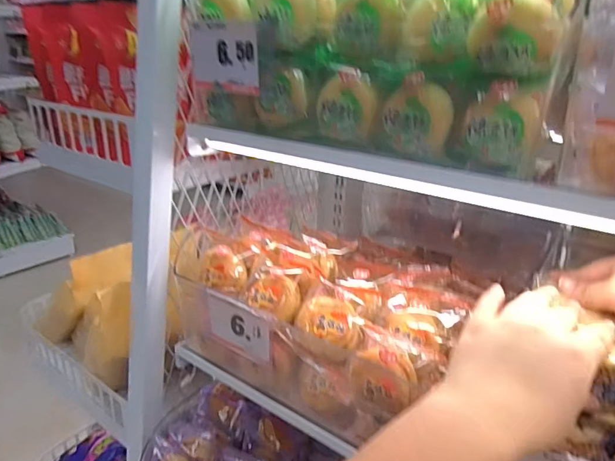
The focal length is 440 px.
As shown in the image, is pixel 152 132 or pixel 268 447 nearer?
pixel 152 132

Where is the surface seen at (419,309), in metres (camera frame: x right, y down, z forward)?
(0.098, 0.070, 0.393)

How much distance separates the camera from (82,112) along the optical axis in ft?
1.72

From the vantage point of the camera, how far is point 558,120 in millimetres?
278

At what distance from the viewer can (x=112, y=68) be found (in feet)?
1.60

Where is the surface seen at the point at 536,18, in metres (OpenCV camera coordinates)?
(0.136, -0.126, 0.267)

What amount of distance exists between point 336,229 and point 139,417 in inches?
15.86

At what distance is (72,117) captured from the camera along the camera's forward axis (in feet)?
1.79

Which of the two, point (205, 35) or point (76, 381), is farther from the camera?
point (76, 381)

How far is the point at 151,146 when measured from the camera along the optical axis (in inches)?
17.91

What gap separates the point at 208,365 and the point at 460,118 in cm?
35.7

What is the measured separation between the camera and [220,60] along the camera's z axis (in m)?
0.40

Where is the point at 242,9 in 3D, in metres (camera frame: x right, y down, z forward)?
(-0.057, -0.194, 0.392)

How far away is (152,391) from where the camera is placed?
0.53 m

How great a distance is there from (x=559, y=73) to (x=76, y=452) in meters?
1.03

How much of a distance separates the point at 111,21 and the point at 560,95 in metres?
0.45

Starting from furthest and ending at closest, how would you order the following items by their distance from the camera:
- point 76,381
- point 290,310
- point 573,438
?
1. point 76,381
2. point 290,310
3. point 573,438

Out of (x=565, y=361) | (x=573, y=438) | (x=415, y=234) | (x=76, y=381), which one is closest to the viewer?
(x=565, y=361)

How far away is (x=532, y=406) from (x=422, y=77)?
21.8 centimetres

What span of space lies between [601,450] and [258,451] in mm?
367

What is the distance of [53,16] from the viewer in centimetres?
52.0

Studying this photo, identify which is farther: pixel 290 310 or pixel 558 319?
pixel 290 310

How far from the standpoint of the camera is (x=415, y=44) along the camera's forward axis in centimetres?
31.5
